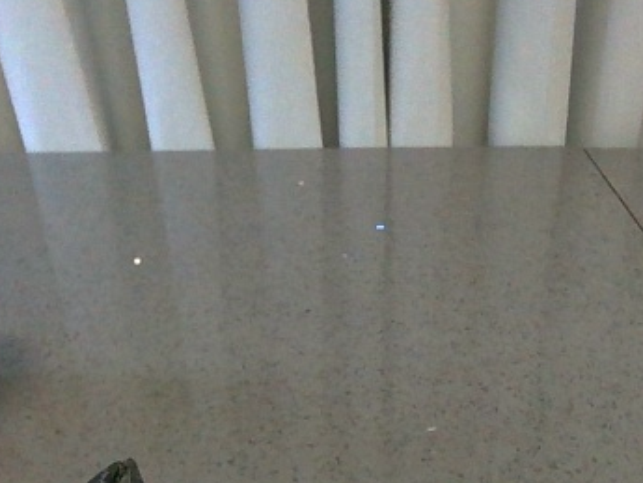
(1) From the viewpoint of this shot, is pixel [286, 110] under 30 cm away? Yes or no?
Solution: no
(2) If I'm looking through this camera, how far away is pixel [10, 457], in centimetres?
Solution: Seen from the camera, pixel [10, 457] lies at a depth of 33.6 cm.
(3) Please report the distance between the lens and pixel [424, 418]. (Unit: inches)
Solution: Seen from the camera, pixel [424, 418] lies at a depth of 13.7 in.
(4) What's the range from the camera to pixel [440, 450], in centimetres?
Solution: The camera sees pixel [440, 450] at a depth of 32.6 cm.
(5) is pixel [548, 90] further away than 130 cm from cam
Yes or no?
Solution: no
